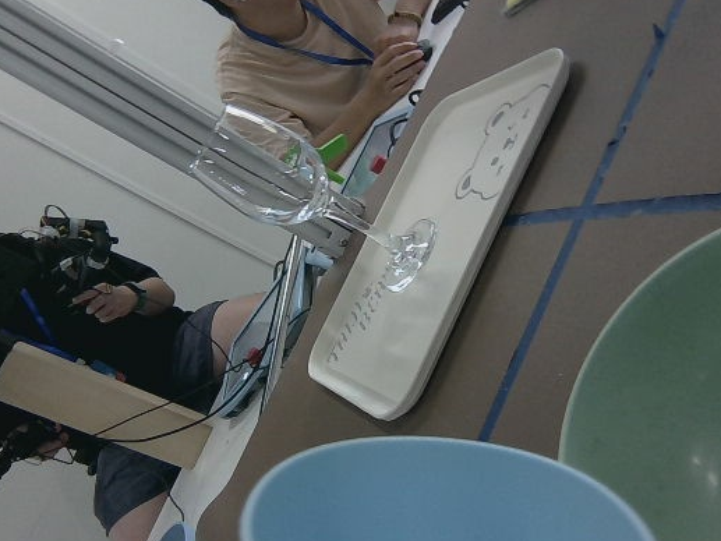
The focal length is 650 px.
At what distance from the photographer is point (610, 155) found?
38.2 cm

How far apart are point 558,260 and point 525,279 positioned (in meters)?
0.03

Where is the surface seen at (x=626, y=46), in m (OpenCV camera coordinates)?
(0.176, -0.148, 0.426)

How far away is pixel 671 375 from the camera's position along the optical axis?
22.6 cm

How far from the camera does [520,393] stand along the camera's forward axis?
350 millimetres

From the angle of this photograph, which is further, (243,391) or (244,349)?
(244,349)

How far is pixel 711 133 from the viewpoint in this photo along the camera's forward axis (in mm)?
316

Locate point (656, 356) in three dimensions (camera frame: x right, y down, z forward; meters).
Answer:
(0.104, 0.030, 0.227)

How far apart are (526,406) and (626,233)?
105 millimetres

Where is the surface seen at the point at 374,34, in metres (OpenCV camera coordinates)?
(0.033, -0.559, 1.536)

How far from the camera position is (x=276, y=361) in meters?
0.99

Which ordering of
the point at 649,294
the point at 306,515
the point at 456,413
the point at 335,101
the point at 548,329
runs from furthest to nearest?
the point at 335,101 > the point at 456,413 > the point at 548,329 > the point at 649,294 > the point at 306,515

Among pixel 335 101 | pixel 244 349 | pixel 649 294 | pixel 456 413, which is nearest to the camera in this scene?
pixel 649 294

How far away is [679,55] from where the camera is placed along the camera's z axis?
0.37 meters

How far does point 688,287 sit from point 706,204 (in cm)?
9.9

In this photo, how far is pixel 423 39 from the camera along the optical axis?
128.0 cm

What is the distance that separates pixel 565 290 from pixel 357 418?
0.713 ft

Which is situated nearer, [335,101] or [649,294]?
[649,294]

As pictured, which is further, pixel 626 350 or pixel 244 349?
pixel 244 349

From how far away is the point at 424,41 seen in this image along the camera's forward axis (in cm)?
126.4

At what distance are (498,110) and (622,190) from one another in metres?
0.22

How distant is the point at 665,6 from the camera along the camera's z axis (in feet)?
1.33

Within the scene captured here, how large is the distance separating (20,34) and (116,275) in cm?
97.9
